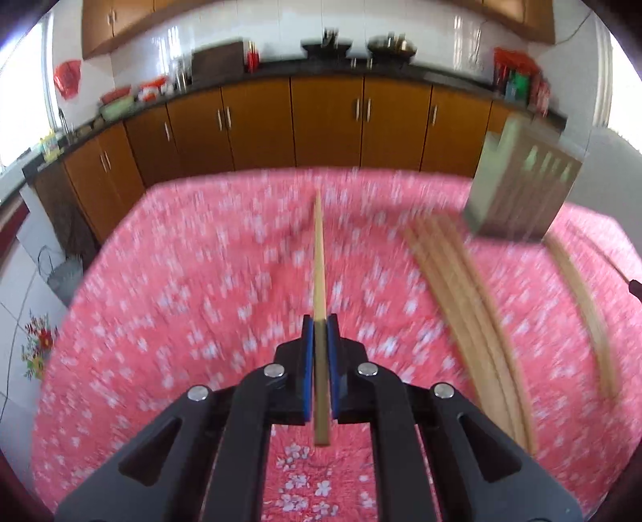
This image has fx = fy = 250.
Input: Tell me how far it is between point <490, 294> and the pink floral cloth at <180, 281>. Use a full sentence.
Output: From point <490, 294> to the pink floral cloth at <180, 281> it is 11.0 in.
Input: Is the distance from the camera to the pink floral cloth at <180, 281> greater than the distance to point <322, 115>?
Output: No.
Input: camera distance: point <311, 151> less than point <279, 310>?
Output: No.
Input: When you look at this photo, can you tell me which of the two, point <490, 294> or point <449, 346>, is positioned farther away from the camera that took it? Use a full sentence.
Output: Of point <490, 294> and point <449, 346>, the camera is farther from point <490, 294>.
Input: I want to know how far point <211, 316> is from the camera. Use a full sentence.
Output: Seen from the camera, point <211, 316> lies at a depth of 6.9 in.
